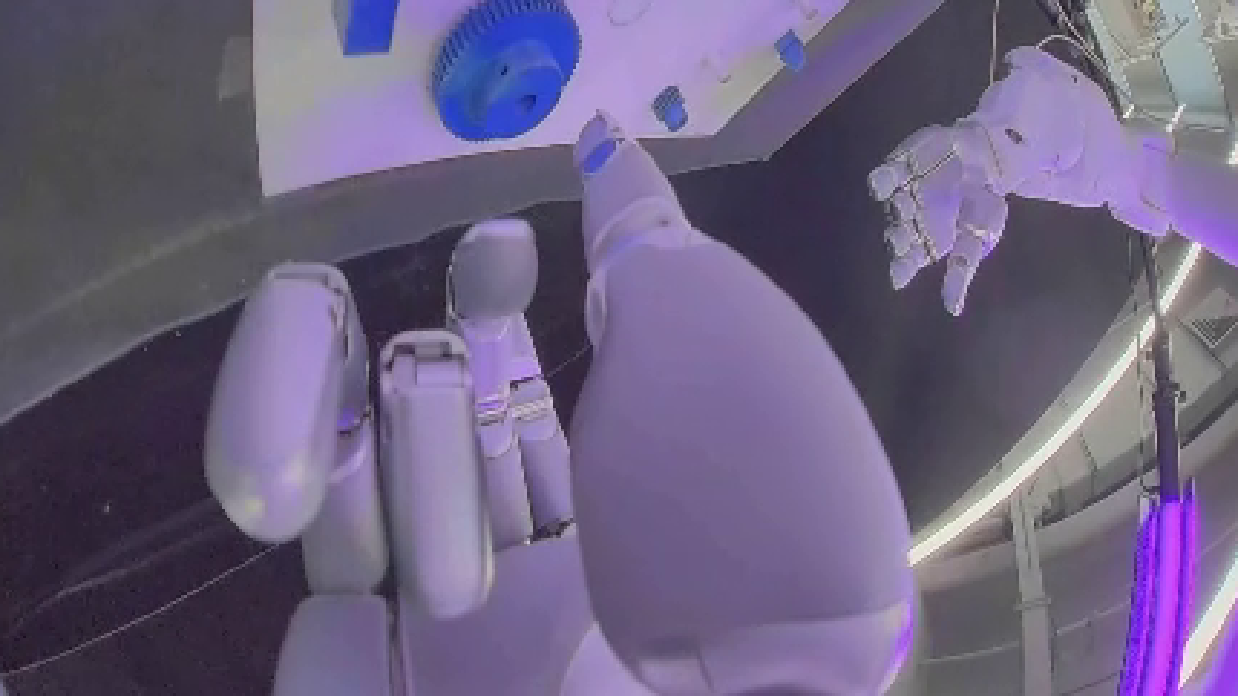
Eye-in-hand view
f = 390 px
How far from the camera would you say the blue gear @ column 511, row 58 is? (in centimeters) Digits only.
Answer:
12.2
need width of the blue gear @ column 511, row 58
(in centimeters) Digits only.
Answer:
5.8
